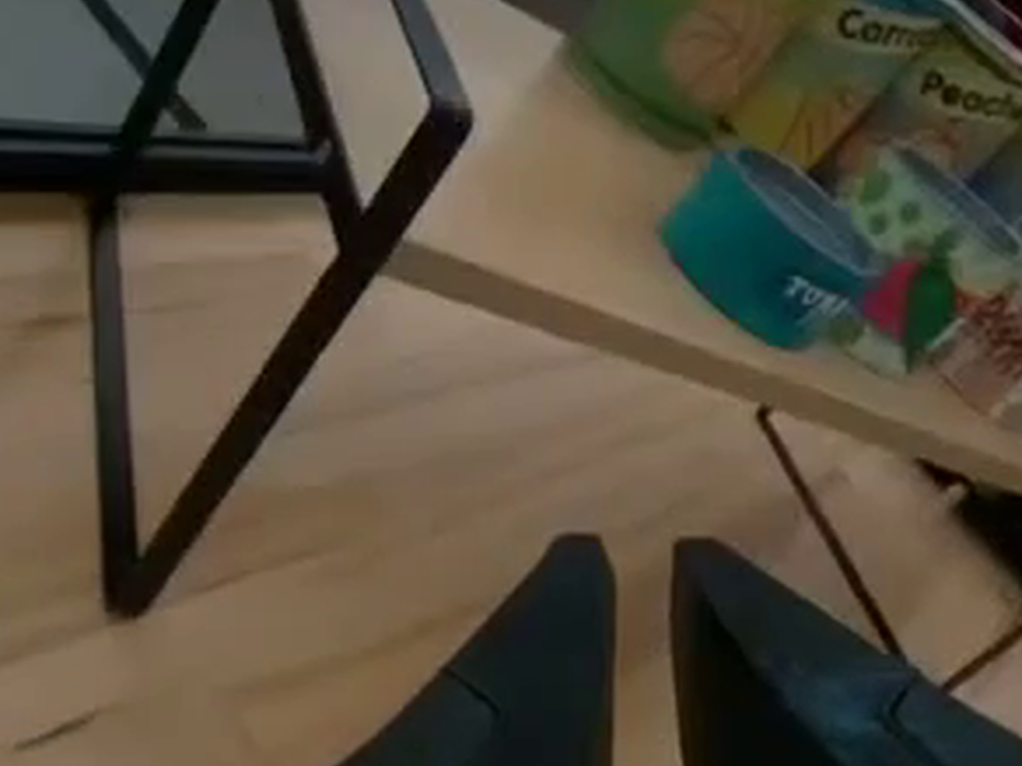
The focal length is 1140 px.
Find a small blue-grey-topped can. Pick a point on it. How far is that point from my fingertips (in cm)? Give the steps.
Where the fingertips would meet: at (655, 595), depth ≈ 11.0 cm
Small blue-grey-topped can: at (771, 250), depth ≈ 33.4 cm
Forward = object depth − fingertip depth = 33.4 − 11.0 = 22.4 cm
Right of the fingertips ≈ 5.5 cm
Down from the fingertips ≈ -6.2 cm
Total distance = √(forward² + right² + down²) = √(22.4² + 5.5² + (-6.2)²) = 23.9 cm
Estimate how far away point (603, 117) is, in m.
0.410
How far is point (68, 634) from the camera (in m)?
0.305
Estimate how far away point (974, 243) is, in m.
0.363
